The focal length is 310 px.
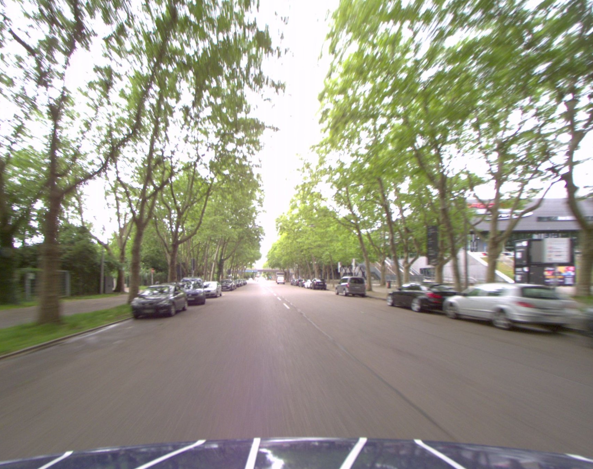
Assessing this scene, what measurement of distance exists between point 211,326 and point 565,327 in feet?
34.6

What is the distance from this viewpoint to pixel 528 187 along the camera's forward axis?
29597 mm

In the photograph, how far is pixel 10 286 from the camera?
15.4 meters

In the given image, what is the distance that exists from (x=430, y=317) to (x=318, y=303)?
23.3 feet

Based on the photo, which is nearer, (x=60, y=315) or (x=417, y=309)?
(x=60, y=315)

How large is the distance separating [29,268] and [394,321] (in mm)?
26284

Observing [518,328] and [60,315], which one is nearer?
[60,315]

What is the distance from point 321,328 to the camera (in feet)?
30.9

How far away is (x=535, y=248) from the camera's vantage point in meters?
46.7

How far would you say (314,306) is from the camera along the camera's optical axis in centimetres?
1651

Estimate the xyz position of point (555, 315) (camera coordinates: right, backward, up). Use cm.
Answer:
(714, -952, -232)

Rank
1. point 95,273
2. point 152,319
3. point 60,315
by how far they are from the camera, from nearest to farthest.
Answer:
point 60,315 → point 152,319 → point 95,273

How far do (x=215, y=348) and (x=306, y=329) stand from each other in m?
3.20

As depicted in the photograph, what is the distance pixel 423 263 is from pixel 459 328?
67.8 m

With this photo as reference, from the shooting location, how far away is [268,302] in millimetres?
19036

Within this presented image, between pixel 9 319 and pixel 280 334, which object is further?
pixel 9 319

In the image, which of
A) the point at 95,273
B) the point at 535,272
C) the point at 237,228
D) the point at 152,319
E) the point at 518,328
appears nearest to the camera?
the point at 518,328

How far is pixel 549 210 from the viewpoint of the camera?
6520 centimetres

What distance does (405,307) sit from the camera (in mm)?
17993

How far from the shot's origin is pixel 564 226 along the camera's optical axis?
65.4 m

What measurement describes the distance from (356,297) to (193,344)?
1952 cm

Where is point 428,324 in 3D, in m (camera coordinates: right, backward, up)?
(4.42, -11.02, -3.09)

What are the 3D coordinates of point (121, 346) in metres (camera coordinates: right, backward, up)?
(-4.73, -7.58, -2.95)
